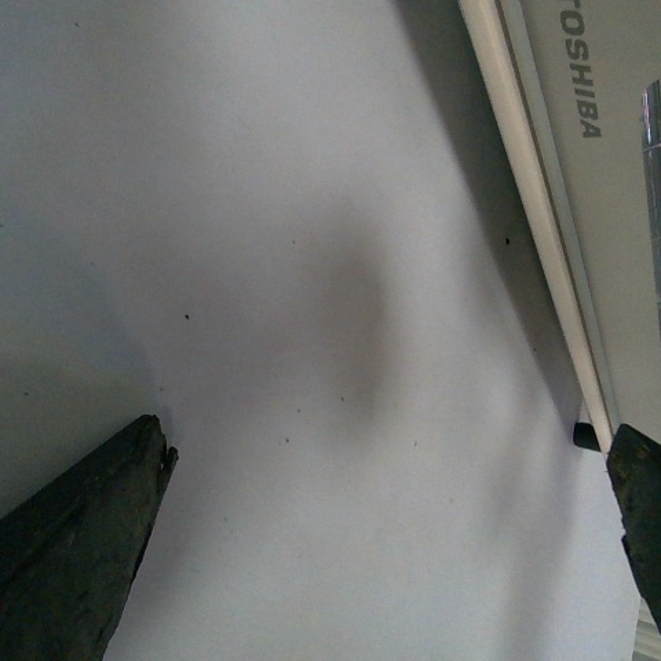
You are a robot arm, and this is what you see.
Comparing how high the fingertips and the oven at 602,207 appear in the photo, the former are lower.
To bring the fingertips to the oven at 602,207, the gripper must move 78 mm to the right, 16 mm up and 93 mm forward.
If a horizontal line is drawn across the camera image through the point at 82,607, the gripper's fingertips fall above it.
